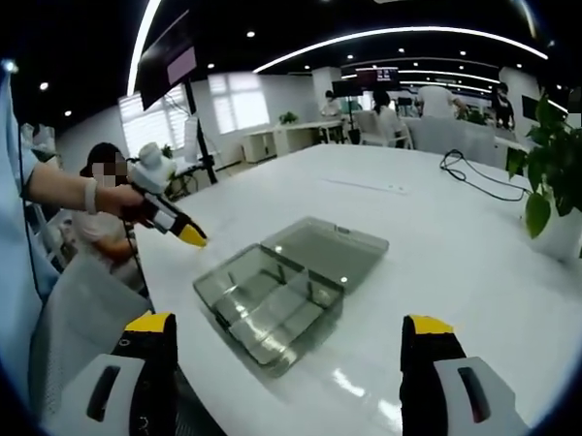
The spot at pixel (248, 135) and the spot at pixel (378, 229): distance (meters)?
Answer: 4.690 meters
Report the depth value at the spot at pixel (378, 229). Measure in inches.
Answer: 14.1 inches
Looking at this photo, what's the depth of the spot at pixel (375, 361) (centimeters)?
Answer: 15.5 centimeters
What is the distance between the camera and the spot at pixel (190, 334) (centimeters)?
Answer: 21.7 centimeters
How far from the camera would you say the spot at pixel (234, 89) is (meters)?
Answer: 4.345 meters
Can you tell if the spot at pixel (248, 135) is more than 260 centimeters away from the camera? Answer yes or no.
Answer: yes
